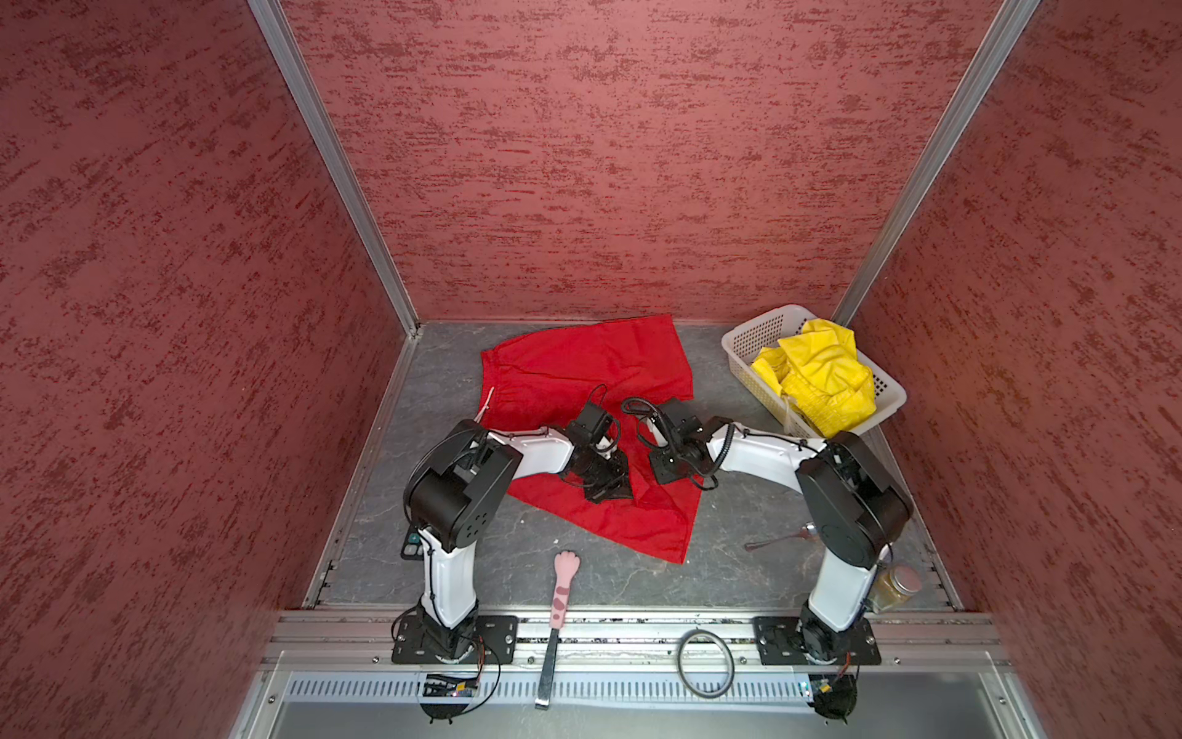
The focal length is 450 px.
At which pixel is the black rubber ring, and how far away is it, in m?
(729, 657), 0.728 m
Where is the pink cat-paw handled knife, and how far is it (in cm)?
(566, 564), 81.3 cm
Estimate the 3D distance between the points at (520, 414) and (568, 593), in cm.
38.5
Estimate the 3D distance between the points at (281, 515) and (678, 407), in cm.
71.3
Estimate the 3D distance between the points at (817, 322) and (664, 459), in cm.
52.9
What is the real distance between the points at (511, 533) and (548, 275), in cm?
62.7
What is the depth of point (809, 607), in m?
0.664
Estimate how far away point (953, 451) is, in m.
0.866
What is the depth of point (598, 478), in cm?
83.3
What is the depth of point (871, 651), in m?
0.746
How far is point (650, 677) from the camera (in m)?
0.726
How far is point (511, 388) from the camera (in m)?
1.071
